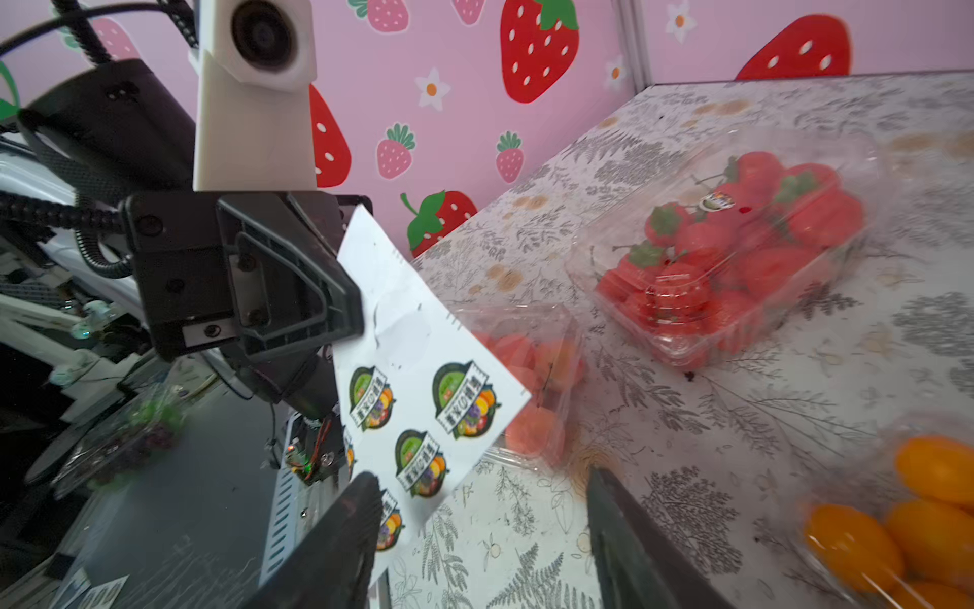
How far from the tips of my gripper is the sticker sheet at (431, 398)?
(a) 0.016m (b) 0.029m (c) 0.052m (d) 0.009m
-> (b) 0.029m
Before grasping the small sticker at (370, 390), what lateral and vertical alignment move is needed?
(a) right: 0.036m, then up: 0.015m (b) left: 0.036m, then up: 0.015m
-> (b) left: 0.036m, then up: 0.015m
What's the remaining forward stroke to the small sticker at (370, 390)?
-> 0.022m
